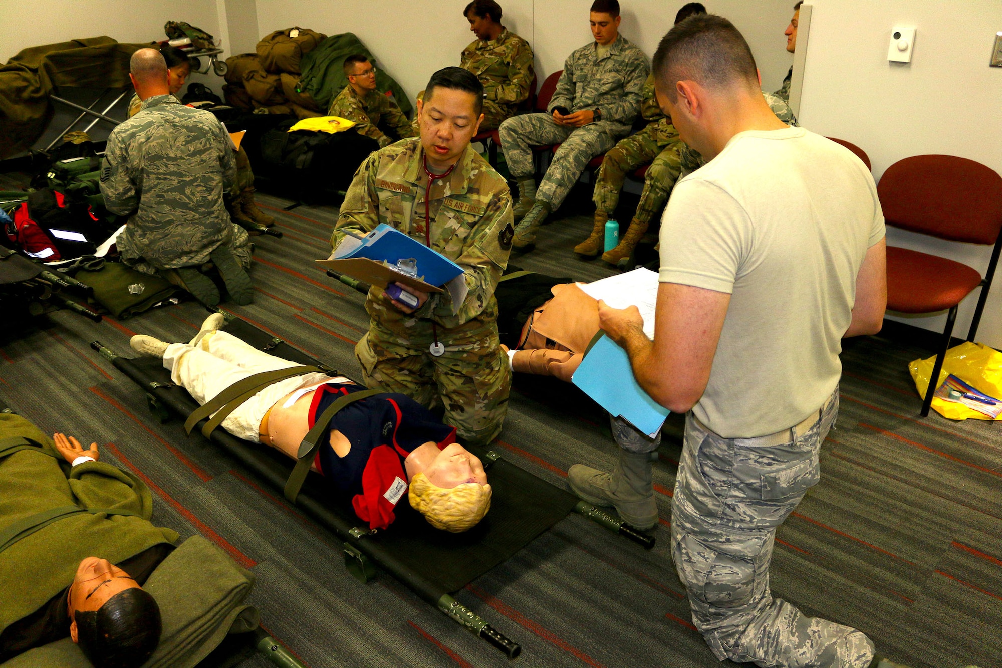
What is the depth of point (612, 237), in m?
4.53
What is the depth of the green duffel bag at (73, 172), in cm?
474.2
